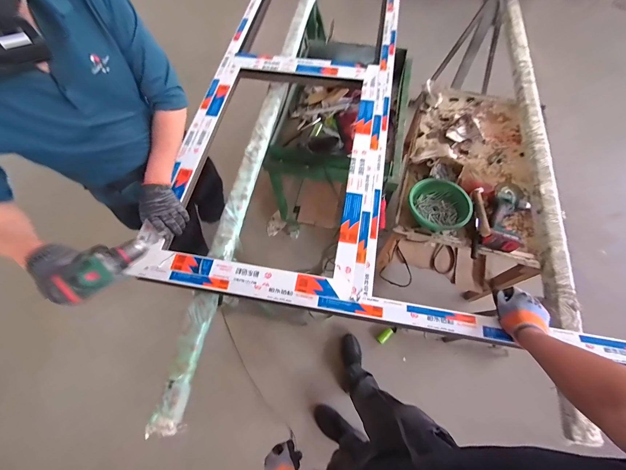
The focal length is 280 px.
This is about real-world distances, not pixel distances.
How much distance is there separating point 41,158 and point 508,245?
1356mm

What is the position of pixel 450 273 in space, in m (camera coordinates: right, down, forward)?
(0.669, 0.184, 1.357)

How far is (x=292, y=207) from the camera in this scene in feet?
5.394

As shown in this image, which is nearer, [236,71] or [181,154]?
[181,154]

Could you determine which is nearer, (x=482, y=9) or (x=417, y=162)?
(x=417, y=162)

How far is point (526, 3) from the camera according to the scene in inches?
58.39

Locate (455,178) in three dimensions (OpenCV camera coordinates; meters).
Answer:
(0.596, -0.238, 1.169)

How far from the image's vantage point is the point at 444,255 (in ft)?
4.572

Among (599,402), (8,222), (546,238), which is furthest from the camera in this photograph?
(546,238)

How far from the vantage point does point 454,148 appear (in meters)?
1.246

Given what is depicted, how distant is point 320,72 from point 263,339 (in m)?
1.309

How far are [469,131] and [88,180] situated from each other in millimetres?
1458

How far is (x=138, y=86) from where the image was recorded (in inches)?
25.26

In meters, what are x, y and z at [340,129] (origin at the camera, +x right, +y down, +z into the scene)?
(0.105, -0.410, 1.089)

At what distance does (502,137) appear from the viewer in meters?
1.290

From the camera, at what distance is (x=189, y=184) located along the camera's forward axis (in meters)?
0.838

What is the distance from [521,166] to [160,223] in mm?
1406

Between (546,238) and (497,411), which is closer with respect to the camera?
(546,238)

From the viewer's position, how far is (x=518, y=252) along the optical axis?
3.409 ft

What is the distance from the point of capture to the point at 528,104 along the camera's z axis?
1.004 metres

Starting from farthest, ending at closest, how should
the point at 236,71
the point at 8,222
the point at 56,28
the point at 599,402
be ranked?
the point at 236,71, the point at 8,222, the point at 56,28, the point at 599,402

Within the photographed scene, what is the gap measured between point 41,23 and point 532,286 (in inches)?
50.06

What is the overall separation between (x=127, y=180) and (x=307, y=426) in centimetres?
135.9
